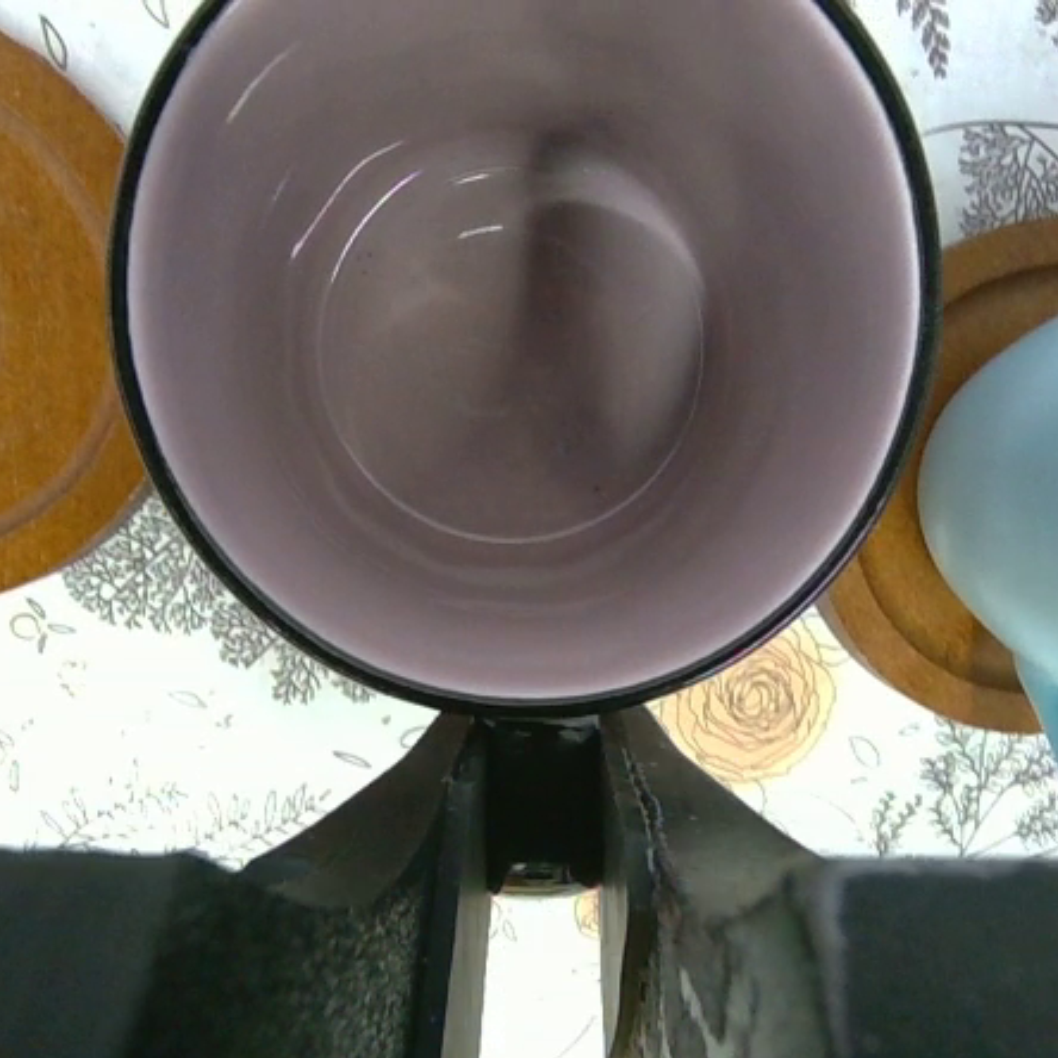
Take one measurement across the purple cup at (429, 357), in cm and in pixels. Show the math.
Physical size ≈ 8.6 cm
Opposite edges: (117, 357), (930, 357)
Size in pixels = 930 − 117 = 813 px
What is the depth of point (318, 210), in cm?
12.3
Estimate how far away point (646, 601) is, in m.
0.121
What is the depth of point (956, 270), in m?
0.187
